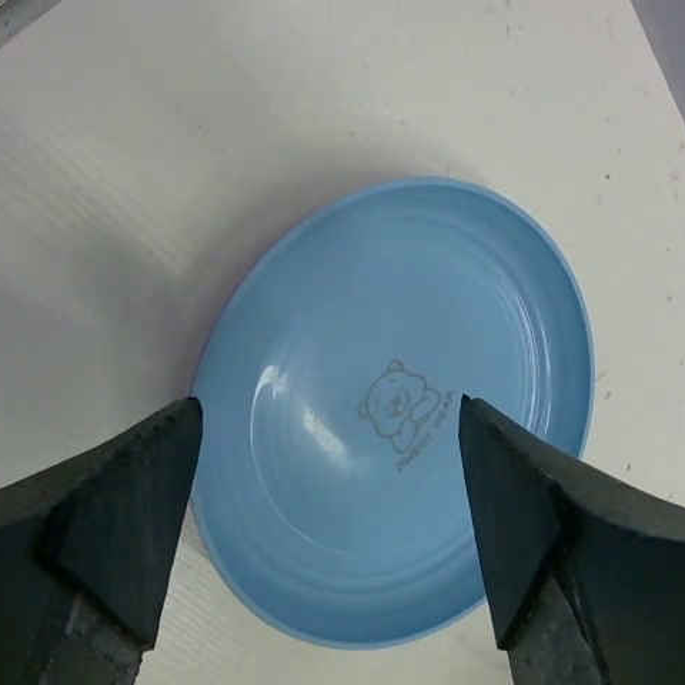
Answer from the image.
remaining end effector advance to the blue plate at <403, 413>	7 centimetres
the blue plate at <403, 413> horizontal offset from tool tip	3 centimetres to the right
